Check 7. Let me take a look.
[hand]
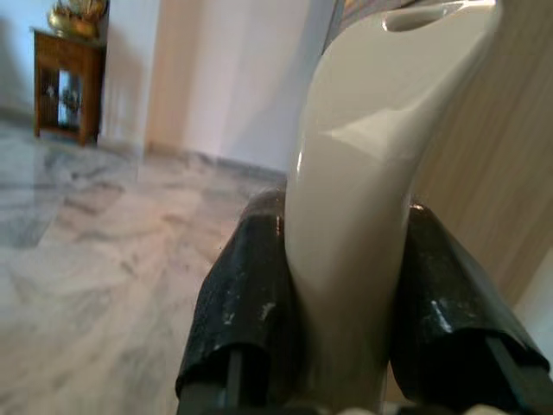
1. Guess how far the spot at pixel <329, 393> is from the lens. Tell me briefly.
65 millimetres from the camera.
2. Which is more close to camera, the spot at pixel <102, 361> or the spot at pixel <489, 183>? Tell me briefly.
The closer one is the spot at pixel <489, 183>.
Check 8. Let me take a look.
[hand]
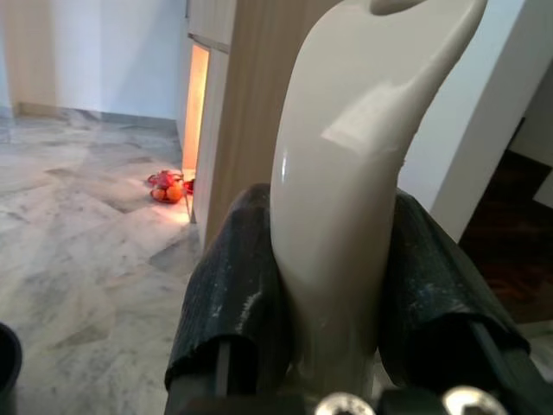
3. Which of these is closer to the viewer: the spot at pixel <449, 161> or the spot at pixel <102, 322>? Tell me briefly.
I'd say the spot at pixel <449, 161>.
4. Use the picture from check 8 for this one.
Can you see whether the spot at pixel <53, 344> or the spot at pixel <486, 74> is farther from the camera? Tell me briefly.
The spot at pixel <53, 344>, I'd say.
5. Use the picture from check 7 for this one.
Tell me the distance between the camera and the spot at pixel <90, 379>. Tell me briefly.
The depth is 866 millimetres.
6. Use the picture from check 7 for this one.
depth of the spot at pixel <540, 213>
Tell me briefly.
The spot at pixel <540, 213> sits about 808 millimetres away.
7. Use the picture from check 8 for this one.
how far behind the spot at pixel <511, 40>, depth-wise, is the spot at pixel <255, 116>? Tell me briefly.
296 millimetres more distance.
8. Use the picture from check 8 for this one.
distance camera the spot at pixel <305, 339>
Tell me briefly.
Around 65 millimetres.
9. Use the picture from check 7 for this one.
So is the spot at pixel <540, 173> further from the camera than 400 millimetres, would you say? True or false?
True
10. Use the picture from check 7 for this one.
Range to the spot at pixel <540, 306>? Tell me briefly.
It's 860 millimetres away.
